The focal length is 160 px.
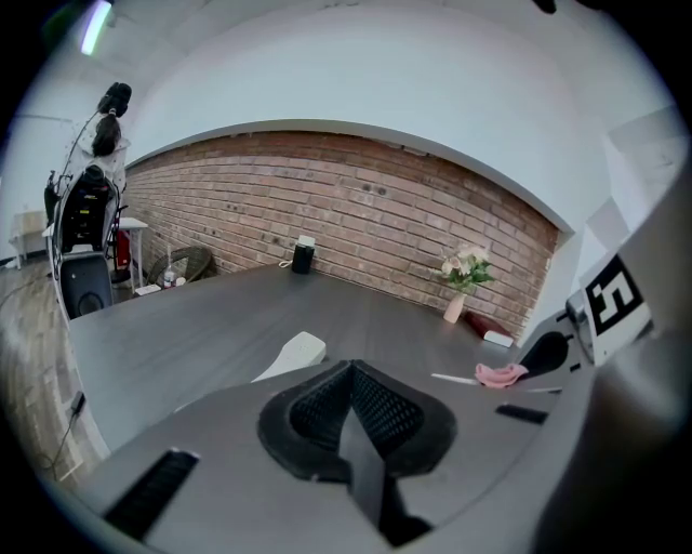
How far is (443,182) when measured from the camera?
24.47 inches

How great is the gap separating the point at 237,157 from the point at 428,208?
1.139 meters

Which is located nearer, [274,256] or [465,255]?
[465,255]

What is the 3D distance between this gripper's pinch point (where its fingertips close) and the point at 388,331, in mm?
334

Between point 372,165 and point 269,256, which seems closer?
point 372,165

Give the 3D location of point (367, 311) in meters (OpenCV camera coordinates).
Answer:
(0.059, 0.107, 0.508)

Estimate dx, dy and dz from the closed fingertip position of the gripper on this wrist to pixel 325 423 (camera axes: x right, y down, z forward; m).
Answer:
(-0.021, 0.028, -0.038)

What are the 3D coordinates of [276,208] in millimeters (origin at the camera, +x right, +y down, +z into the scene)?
(-380, -365, 776)

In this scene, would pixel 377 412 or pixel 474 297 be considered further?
pixel 474 297

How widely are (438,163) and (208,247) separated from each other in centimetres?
144.4

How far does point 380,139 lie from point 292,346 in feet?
2.735

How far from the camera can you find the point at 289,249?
0.805m

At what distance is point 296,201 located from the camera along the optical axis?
75.3 centimetres

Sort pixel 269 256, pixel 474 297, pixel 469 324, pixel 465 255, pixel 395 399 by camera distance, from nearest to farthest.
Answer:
pixel 395 399
pixel 465 255
pixel 469 324
pixel 474 297
pixel 269 256

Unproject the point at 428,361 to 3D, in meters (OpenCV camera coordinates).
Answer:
(0.179, 0.189, 0.319)

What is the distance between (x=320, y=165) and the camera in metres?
0.698

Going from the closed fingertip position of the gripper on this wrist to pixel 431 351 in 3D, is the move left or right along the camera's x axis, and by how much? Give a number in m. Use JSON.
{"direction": "right", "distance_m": 0.204}

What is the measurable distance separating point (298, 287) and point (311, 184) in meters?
0.525

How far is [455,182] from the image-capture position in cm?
61.0

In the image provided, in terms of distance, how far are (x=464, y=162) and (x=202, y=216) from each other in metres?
1.554

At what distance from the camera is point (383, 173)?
66.2 cm

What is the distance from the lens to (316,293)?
0.530 m

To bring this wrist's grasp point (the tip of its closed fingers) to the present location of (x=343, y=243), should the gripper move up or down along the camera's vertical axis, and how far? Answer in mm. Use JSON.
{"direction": "up", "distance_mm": 212}

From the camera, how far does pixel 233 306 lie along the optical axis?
312 millimetres

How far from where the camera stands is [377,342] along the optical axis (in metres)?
0.354

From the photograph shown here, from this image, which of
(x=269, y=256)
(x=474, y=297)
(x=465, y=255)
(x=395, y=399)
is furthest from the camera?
(x=269, y=256)

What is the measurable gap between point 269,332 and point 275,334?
1.2cm
